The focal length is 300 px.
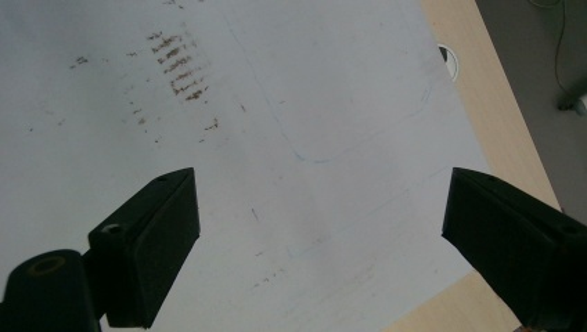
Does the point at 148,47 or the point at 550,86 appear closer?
the point at 148,47

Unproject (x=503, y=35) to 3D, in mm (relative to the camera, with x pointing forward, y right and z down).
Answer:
(1138, 801, -497)

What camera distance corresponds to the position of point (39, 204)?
26.7 cm

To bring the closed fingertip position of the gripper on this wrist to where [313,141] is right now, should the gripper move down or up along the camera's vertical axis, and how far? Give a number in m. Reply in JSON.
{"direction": "up", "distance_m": 0.031}

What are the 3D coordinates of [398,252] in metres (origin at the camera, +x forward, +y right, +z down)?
(0.334, 0.117, 0.097)

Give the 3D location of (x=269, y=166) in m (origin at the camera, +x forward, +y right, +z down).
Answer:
(0.305, -0.024, 0.001)

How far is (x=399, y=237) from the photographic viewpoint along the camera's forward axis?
1.096ft

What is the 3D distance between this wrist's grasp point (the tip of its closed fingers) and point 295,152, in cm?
19.8

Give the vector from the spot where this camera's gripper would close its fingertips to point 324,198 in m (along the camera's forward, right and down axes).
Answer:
(0.204, 0.024, 0.028)

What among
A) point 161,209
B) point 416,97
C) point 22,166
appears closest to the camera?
point 161,209

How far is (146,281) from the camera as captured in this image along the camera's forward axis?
0.222 ft

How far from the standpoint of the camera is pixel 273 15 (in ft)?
0.99

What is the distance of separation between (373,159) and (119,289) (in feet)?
0.95

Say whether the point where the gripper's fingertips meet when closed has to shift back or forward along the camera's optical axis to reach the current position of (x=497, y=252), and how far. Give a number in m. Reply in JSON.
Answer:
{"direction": "back", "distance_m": 0.038}

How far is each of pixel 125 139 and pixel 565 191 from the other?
1.55 metres

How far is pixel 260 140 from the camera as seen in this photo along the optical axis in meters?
0.30

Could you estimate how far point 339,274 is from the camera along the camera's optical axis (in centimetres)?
32.2

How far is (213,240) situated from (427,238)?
0.23m

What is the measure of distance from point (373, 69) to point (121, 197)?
0.28 metres

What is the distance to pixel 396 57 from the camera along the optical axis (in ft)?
1.08

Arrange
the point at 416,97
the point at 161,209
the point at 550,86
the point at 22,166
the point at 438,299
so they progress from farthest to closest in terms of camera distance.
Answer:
the point at 550,86 > the point at 438,299 > the point at 416,97 > the point at 22,166 > the point at 161,209

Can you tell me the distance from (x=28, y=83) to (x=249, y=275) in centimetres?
26.7

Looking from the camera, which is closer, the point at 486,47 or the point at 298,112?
the point at 298,112

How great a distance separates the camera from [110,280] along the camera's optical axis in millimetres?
64

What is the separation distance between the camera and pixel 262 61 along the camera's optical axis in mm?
302

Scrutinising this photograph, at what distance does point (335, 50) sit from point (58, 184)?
0.29 metres

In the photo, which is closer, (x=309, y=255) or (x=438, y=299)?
(x=309, y=255)
